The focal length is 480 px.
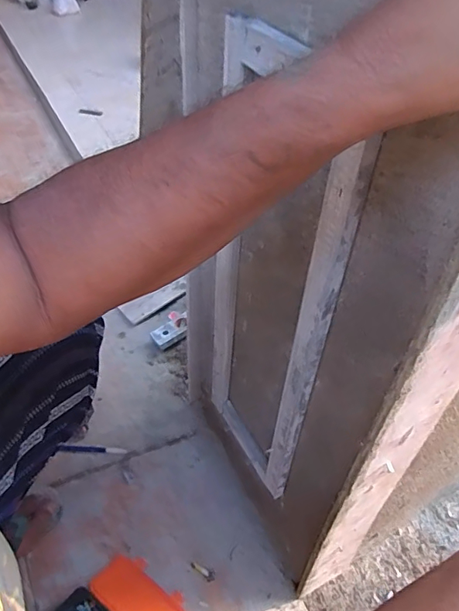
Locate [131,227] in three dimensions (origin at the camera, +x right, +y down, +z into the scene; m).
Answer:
(-0.054, -0.041, 0.271)

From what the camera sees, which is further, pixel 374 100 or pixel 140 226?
pixel 140 226

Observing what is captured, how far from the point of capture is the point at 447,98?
21.1 centimetres

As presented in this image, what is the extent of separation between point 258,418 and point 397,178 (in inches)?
16.23

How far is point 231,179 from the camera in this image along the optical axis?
0.250 m

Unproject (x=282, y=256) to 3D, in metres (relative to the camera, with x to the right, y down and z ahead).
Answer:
(0.053, -0.047, 0.510)

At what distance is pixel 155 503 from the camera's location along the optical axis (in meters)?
0.792

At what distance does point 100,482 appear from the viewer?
2.668ft

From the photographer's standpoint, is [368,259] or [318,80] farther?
[368,259]

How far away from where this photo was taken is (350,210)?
374 millimetres

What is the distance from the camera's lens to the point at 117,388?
38.22 inches

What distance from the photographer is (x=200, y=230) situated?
0.272 m

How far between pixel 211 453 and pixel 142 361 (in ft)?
0.874

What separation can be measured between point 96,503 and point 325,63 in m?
0.759

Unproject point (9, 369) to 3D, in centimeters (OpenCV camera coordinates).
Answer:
(-24.4, 7.2, 52.3)

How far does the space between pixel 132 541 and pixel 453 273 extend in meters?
0.662

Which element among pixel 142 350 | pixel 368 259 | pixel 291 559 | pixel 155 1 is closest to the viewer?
pixel 368 259

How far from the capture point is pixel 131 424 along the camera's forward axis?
90.9 centimetres

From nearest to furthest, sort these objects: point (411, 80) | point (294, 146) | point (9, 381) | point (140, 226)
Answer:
point (411, 80), point (294, 146), point (140, 226), point (9, 381)

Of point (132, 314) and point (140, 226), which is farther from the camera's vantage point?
point (132, 314)

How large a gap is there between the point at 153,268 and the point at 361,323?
0.211 m

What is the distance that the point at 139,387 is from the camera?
0.975m

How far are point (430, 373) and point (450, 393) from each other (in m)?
0.076
